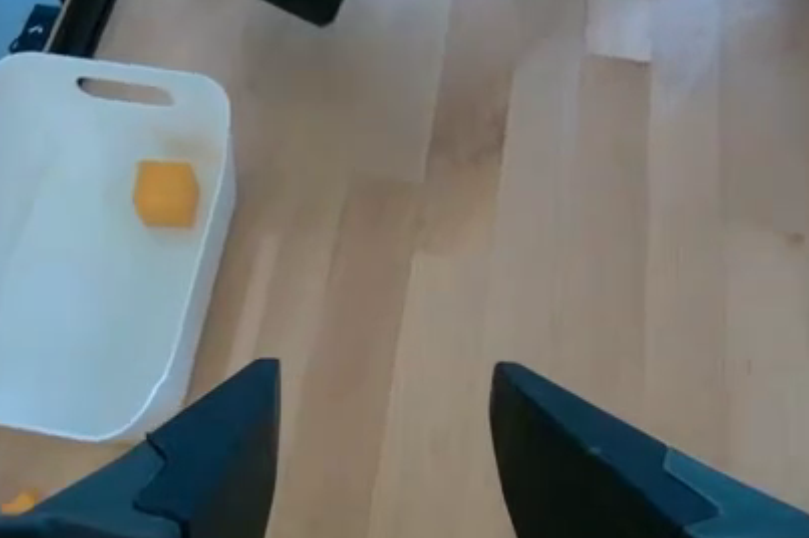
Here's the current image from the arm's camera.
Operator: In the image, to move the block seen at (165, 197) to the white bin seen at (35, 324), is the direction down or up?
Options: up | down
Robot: down
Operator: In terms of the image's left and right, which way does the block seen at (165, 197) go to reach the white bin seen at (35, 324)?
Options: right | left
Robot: left
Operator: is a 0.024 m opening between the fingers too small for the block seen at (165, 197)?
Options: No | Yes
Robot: Yes
